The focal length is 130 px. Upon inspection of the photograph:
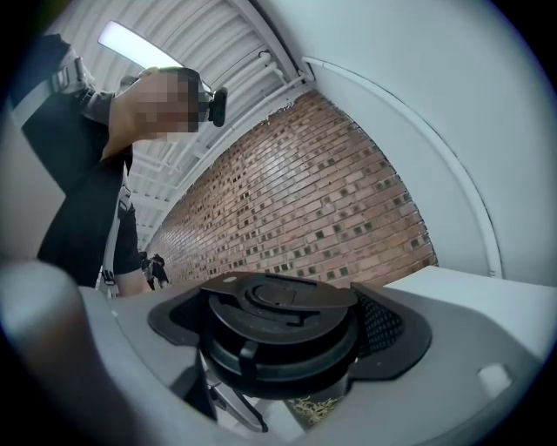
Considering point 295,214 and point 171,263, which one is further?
point 171,263

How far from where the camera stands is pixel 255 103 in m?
1.364

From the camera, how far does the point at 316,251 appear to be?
0.743 meters

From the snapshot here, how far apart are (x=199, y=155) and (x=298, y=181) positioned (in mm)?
1621

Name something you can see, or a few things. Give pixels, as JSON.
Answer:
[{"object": "lid", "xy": [278, 318]}]

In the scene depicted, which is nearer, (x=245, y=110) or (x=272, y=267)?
(x=272, y=267)

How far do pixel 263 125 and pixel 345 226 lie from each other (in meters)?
1.260

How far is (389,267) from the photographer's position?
540 millimetres

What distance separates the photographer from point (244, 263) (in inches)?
38.74

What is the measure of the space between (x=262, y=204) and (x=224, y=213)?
0.462m

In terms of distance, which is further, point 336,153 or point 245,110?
point 245,110

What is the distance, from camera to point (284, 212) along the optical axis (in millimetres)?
893

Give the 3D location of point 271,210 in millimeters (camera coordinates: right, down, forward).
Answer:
(-71, -62, 944)

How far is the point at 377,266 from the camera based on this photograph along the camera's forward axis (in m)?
0.572

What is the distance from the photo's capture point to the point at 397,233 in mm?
551

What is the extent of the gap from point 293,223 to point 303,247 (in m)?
0.167

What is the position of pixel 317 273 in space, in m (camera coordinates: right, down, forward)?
(0.204, 0.312, 0.717)

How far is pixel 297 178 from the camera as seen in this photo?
891mm
